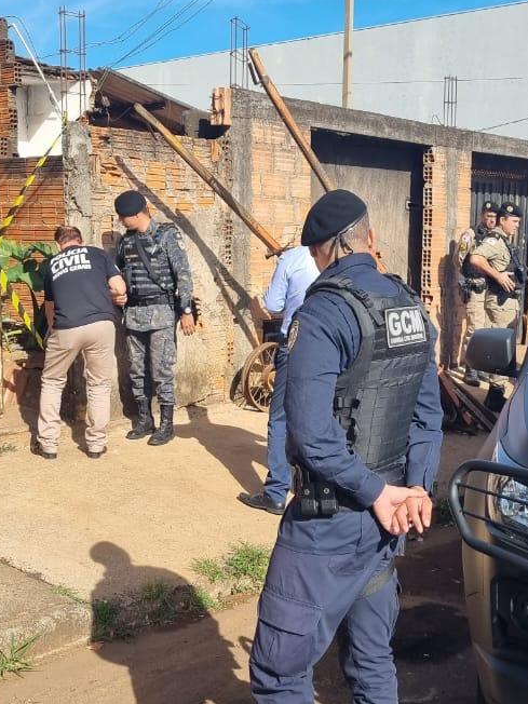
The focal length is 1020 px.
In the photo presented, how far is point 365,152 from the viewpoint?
11636 mm

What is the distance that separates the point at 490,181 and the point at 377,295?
1118cm

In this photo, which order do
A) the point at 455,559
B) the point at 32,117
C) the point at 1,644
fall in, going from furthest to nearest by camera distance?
the point at 32,117
the point at 455,559
the point at 1,644

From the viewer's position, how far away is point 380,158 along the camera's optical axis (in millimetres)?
11827

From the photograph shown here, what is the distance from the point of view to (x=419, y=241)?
1233 centimetres

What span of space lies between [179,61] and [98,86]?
37727 millimetres

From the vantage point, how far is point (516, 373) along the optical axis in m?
4.32

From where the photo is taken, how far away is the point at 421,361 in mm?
3070

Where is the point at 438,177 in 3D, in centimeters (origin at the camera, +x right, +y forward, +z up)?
(208, 1221, 207)

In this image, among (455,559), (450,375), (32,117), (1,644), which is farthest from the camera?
(32,117)

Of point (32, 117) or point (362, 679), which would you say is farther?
point (32, 117)

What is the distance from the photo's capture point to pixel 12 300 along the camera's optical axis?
8.47 meters

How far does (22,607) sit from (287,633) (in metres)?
2.19

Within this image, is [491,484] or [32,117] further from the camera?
[32,117]

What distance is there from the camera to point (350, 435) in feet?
9.55

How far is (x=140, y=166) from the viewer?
28.4 feet

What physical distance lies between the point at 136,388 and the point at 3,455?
121cm

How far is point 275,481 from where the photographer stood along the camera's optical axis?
594 centimetres

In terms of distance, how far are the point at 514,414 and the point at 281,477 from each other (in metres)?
2.60

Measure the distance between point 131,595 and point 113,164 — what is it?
442 cm

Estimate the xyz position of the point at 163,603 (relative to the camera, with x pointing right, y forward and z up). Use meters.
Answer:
(-0.49, 4.91, -1.22)

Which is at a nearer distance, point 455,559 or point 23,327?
point 455,559

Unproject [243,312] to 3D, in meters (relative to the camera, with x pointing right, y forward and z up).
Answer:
(-0.19, 9.79, 0.37)
